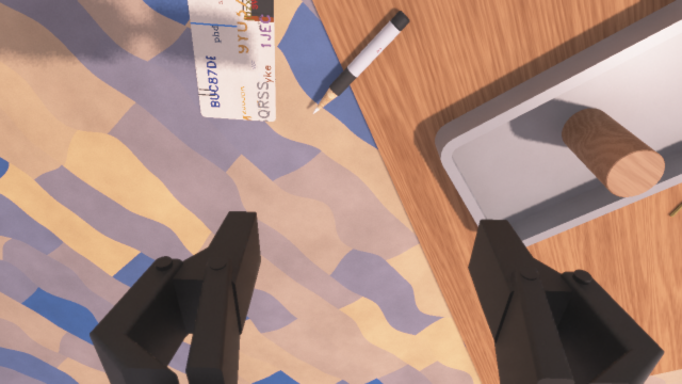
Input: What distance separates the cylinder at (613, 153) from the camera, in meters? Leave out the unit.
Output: 0.250
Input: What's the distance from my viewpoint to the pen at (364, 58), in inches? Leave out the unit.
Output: 10.8
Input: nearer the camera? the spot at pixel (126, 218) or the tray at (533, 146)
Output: tray at (533, 146)
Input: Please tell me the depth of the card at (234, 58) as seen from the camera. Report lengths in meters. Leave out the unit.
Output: 0.286
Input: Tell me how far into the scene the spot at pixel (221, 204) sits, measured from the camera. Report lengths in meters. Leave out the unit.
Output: 0.352
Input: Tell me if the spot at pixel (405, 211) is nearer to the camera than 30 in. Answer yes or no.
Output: Yes.
